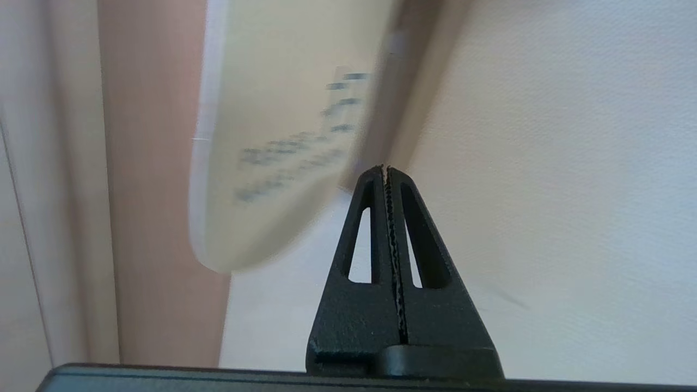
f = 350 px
Camera-to-point at (x=59, y=208) range (millimetres)? -> I'd say 443 millimetres.
Could you estimate how much farther the point at (x=58, y=175) is from the camera than the point at (x=3, y=102) (millimetres)? -> Close to 71 millimetres.
Find the distance between the point at (x=115, y=102) and the camera. [millimetres] -> That's 421 millimetres.
Between the point at (x=97, y=40) and the point at (x=58, y=175), how far is it (millimetres)? -> They're about 170 millimetres apart.
